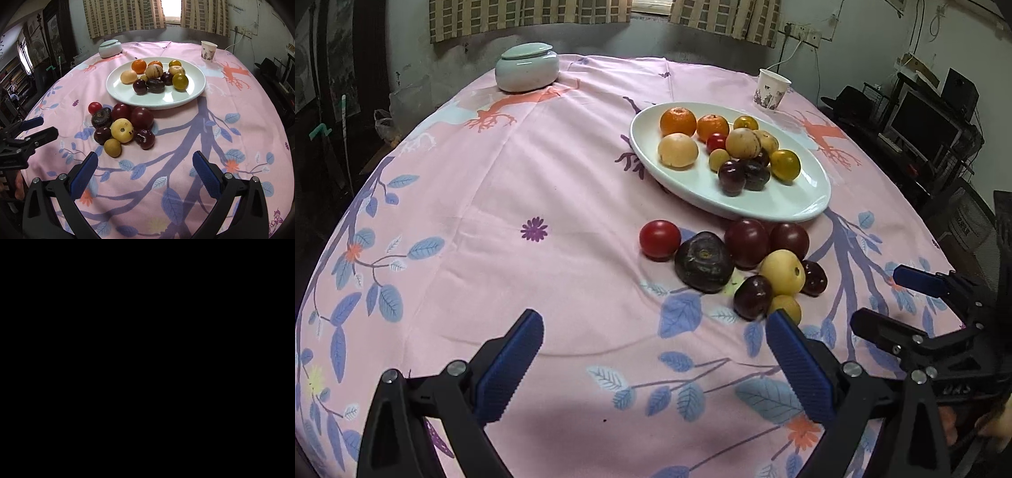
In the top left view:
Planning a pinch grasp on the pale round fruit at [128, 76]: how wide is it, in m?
0.047 m
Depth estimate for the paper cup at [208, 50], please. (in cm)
The paper cup at [208, 50] sits about 34.2 cm away.
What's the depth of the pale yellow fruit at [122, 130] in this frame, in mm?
Maybe 170 mm.
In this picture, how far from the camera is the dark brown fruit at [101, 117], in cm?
It's about 20.8 cm away.
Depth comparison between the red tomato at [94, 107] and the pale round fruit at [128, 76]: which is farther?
The pale round fruit, I'd say.
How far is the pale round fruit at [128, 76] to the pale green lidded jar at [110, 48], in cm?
Straight line: 37.5 cm.
